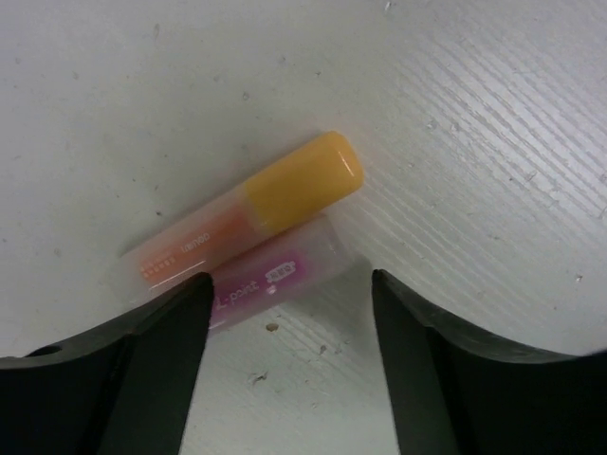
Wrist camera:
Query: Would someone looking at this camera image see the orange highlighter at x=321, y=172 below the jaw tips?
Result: No.
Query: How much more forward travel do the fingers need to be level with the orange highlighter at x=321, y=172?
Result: The axial distance from the jaws to the orange highlighter at x=321, y=172 is 1.9 cm.
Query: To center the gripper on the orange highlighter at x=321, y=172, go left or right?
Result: Aligning the TCP with the orange highlighter at x=321, y=172 requires a shift to the right.
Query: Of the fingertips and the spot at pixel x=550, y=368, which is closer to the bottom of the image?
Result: The spot at pixel x=550, y=368 is nearer the bottom of the image than the fingertips.
